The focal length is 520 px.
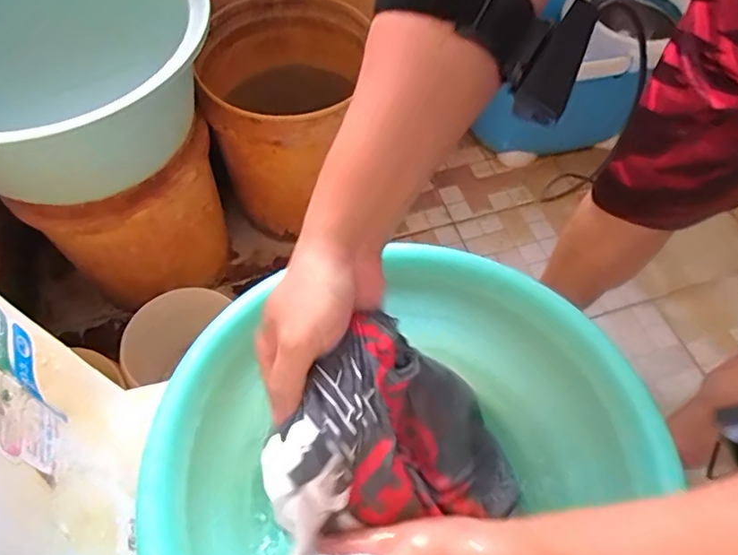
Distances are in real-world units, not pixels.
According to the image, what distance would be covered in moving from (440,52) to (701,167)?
375mm

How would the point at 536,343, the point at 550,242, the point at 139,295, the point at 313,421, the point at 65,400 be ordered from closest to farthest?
the point at 313,421, the point at 65,400, the point at 536,343, the point at 139,295, the point at 550,242

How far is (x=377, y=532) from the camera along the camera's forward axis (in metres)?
0.341

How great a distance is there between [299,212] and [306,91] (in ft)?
0.869

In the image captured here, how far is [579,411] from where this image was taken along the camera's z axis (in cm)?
42.0

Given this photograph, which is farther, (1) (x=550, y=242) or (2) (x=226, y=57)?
(1) (x=550, y=242)

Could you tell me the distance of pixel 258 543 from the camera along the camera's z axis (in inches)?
16.95

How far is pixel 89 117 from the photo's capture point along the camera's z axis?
564mm

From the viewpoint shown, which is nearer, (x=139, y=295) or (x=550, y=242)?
(x=139, y=295)

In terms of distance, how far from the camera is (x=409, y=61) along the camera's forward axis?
322 millimetres

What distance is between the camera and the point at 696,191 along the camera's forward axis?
1.912ft

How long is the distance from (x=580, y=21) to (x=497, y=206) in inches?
34.61

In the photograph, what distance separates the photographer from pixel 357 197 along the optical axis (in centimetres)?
33.3

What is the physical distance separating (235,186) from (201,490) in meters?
0.749

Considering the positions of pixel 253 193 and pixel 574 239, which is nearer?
pixel 574 239

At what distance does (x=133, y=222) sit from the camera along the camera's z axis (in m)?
0.772

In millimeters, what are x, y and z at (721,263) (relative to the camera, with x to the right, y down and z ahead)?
(715, -28, 1104)

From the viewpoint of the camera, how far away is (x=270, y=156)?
91.1cm

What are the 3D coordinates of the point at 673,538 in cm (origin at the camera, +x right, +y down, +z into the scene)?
(14.8, 12.8, 26.0)

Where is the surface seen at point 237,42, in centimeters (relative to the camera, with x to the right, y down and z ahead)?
(-24.8, -44.0, 99.1)

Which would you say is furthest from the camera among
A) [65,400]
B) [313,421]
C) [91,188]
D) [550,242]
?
[550,242]

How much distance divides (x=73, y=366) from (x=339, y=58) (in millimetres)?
870

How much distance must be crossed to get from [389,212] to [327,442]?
0.152 m
